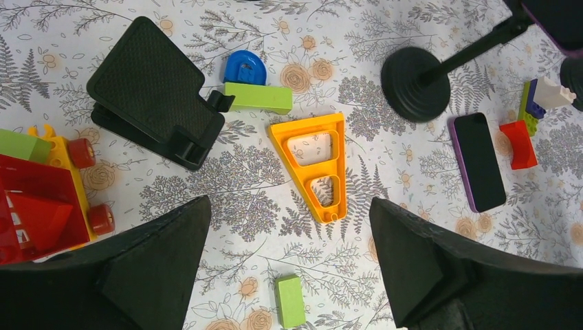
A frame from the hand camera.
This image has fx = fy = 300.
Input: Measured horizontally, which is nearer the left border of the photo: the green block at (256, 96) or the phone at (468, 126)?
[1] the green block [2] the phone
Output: [1]
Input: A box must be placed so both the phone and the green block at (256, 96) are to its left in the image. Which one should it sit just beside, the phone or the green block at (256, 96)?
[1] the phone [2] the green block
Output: [1]
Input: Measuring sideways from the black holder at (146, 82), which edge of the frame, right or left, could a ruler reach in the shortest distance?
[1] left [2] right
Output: [1]
